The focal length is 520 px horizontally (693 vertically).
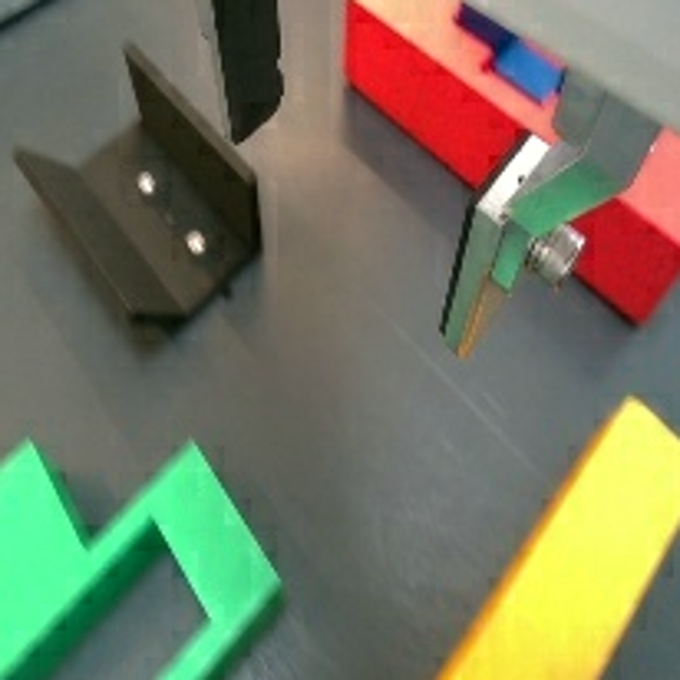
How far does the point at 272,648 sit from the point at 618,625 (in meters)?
0.139

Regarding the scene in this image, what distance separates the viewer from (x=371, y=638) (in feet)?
0.754

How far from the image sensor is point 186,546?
212 millimetres

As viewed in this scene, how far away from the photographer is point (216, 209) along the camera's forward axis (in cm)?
31.2

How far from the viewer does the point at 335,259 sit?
1.012 feet

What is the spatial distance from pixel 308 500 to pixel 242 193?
0.126 metres

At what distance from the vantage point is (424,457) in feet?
0.863

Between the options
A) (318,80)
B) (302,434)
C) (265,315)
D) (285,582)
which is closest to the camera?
(285,582)

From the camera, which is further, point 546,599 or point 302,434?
point 302,434

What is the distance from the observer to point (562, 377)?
0.929 ft

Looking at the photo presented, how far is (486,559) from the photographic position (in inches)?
9.65

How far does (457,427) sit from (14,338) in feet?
0.803

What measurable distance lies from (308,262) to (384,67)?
114mm

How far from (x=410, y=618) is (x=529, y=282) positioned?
0.161 m

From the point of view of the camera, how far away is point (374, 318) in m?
0.293

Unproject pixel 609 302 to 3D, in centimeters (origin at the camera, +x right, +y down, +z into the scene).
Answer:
(15.6, -1.7, 30.3)

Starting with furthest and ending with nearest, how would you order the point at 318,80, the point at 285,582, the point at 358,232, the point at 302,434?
the point at 318,80 > the point at 358,232 > the point at 302,434 > the point at 285,582

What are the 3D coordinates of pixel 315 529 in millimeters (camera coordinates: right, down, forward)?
(-12, 67, 247)

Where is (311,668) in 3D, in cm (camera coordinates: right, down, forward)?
(-1.2, 10.6, 22.4)

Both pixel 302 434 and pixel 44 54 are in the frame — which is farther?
pixel 44 54

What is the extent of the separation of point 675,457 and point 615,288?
0.087m

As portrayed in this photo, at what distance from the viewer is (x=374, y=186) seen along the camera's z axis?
0.332m

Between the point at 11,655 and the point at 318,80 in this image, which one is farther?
the point at 318,80
